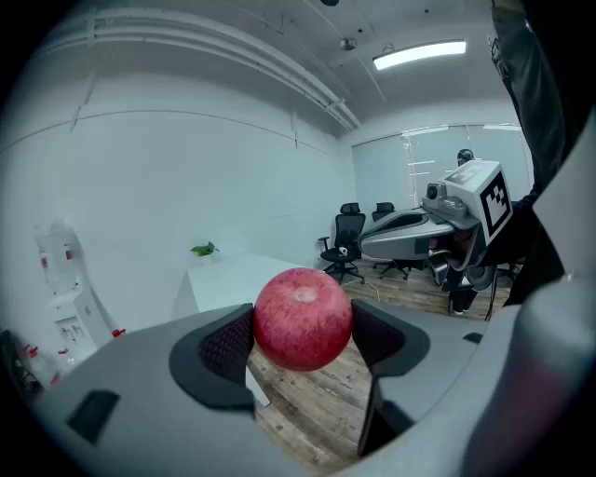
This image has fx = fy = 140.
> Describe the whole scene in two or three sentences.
A gripper holds a red apple between its two dark-padded fingers in a white-walled room with a wood-look floor. Behind it are a white table with a green plant, black office chairs and a glass partition. On the right, a person in dark clothing is near another gripper device that carries a black-and-white square marker.
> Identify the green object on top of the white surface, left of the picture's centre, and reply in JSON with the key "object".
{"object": "plant"}
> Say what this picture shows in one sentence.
It shows a wide-angle view from a gripper holding a red apple in an office-like room, with a second gripper device off to the right.
> What's the distance from my viewpoint to the apple at (x=303, y=319) in cm?
6.5 cm
> Which one is more distant from the lens: the spot at (x=238, y=128) or the spot at (x=397, y=208)?
the spot at (x=397, y=208)
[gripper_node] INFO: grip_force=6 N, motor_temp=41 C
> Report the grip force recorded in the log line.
6 N
> Where along the depth axis is the spot at (x=342, y=179), counting from the camera in cm?
297.2 cm
